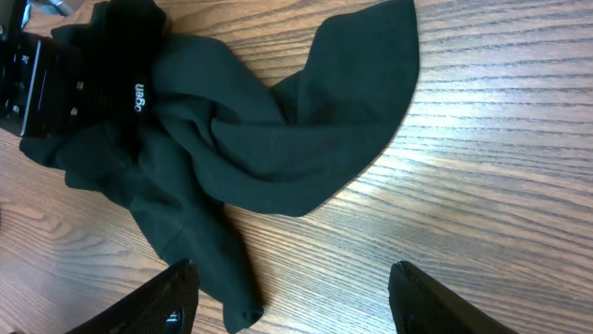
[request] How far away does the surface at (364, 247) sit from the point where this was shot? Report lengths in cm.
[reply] 24.6 cm
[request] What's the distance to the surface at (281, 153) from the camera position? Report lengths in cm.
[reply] 25.9 cm
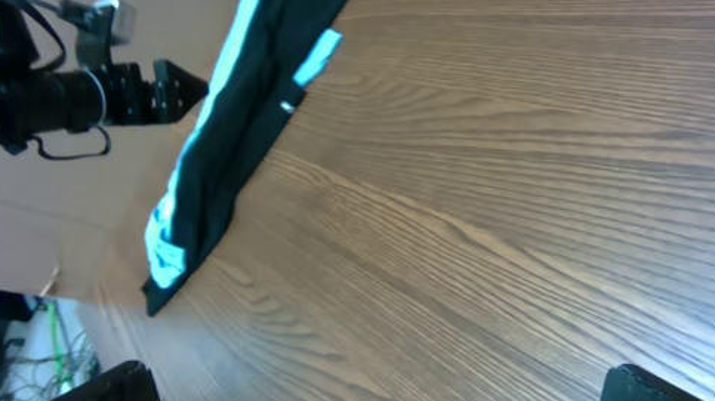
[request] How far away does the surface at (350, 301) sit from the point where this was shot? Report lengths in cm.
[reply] 47.8 cm
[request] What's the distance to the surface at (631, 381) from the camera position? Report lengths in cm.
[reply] 8.2 cm
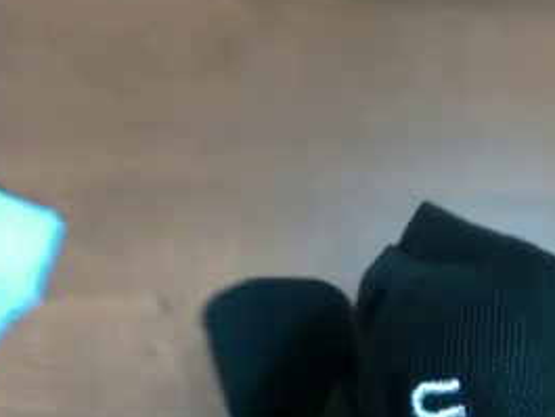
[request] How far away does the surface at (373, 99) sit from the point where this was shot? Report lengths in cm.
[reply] 51.9 cm
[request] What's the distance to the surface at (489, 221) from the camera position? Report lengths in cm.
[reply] 47.8 cm
